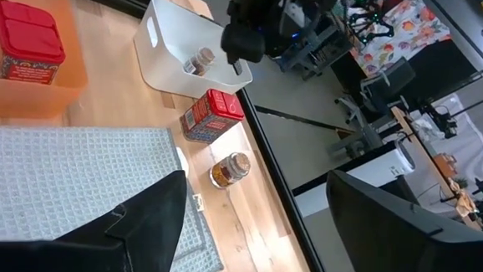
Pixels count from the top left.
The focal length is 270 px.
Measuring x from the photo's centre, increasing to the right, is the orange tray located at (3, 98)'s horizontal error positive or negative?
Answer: negative
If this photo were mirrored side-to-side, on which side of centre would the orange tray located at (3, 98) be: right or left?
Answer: right
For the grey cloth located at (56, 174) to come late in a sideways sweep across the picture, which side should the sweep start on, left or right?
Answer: right
